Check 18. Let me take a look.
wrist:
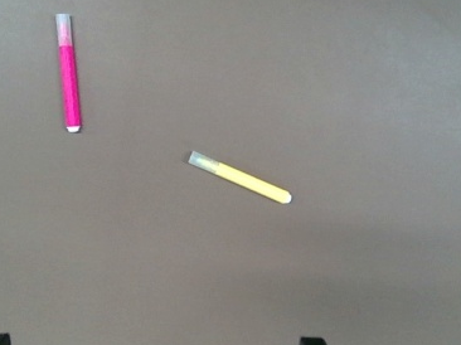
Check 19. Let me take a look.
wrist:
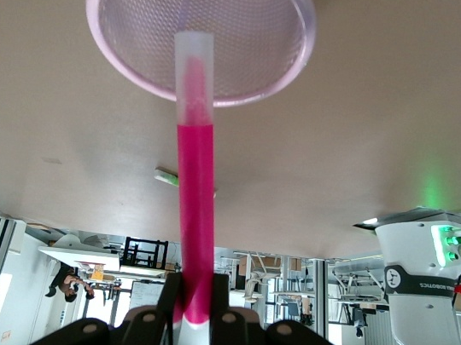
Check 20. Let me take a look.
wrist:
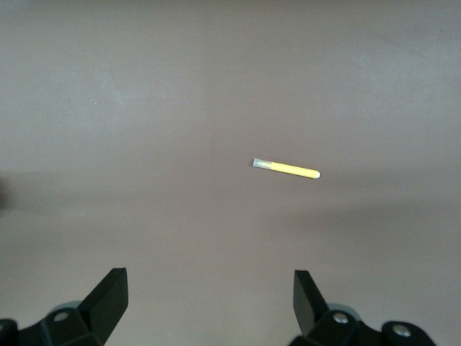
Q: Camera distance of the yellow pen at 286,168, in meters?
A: around 0.550 metres
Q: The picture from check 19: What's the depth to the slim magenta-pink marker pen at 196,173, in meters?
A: around 0.136 metres
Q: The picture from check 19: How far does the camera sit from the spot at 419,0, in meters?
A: around 0.208 metres
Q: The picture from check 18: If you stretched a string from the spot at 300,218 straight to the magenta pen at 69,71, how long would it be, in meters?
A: around 0.325 metres
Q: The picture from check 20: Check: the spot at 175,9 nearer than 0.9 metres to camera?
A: yes
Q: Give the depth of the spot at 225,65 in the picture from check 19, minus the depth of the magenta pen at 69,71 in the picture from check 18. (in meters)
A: -0.360 metres
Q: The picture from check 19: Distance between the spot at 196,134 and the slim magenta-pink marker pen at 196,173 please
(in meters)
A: around 0.016 metres
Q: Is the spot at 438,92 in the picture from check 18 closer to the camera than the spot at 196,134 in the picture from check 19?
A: no
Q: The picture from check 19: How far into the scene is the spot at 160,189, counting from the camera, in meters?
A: around 0.617 metres
